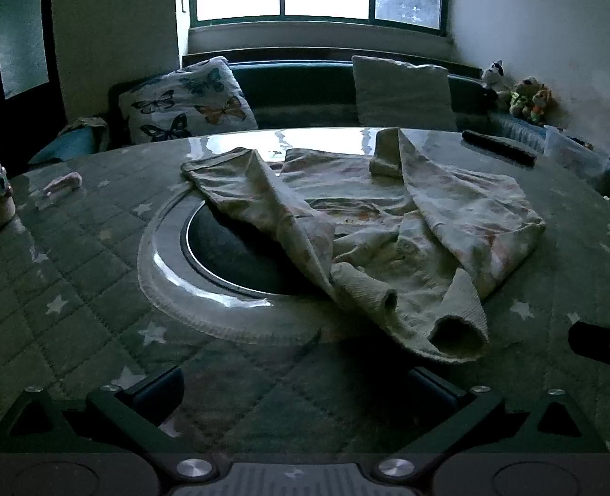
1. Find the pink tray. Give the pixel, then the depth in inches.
I'd need a view that shows the pink tray, and this one doesn't.
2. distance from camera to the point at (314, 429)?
Roughly 6 in from the viewpoint.
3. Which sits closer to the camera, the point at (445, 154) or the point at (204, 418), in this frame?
The point at (204, 418) is closer.
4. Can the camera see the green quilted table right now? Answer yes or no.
Yes.
